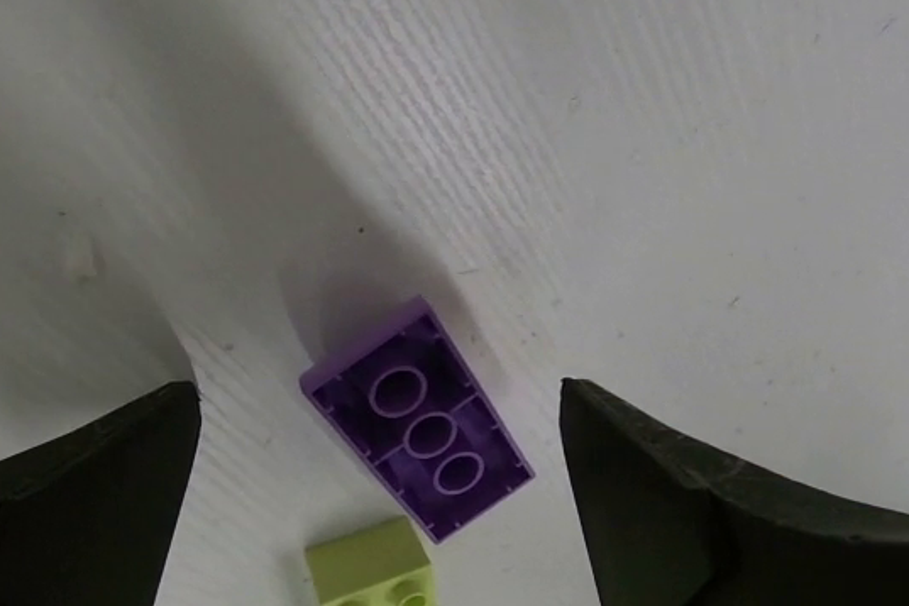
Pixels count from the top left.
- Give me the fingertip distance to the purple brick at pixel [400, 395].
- 0.6 centimeters.
